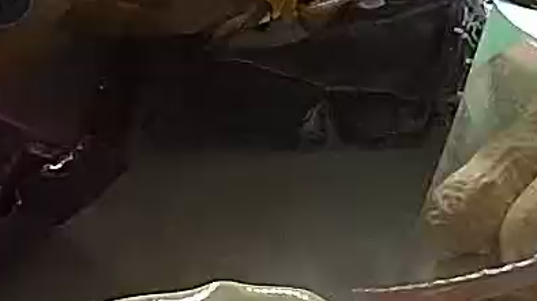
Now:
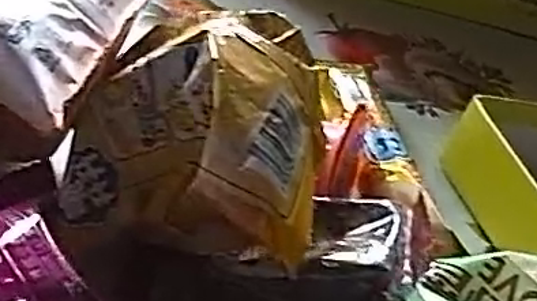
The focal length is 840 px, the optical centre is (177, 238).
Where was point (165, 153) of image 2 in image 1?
out of view
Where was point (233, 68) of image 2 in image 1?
out of view
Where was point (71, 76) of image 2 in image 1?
out of view
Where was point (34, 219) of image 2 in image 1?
out of view
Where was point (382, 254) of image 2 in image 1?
out of view
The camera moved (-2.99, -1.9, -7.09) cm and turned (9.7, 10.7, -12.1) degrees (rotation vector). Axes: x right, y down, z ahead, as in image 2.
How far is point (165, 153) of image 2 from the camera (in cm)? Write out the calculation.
Same point in image 1: out of view, so can't triangulate
Depth by eye ≈ 22.5 cm
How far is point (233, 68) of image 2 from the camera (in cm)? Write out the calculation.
Same point in image 1: out of view, so can't triangulate
Depth by eye ≈ 21.1 cm
